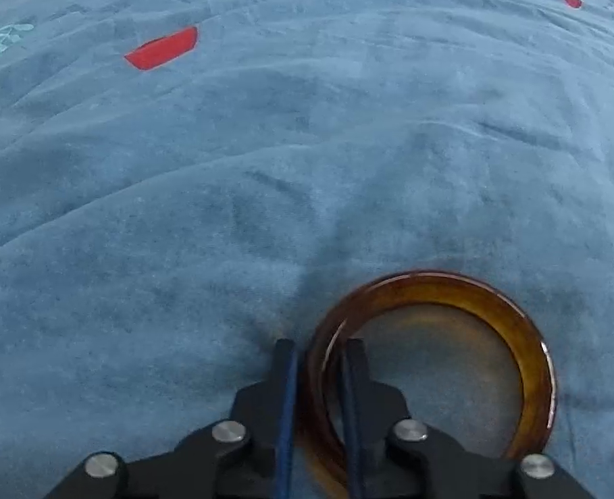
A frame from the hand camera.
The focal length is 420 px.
lens-to-point column 403, row 212 distance: 0.141 m
point column 610, row 327 vs point column 480, row 487 closest: point column 480, row 487
measured depth of point column 592, row 7: 0.438 m
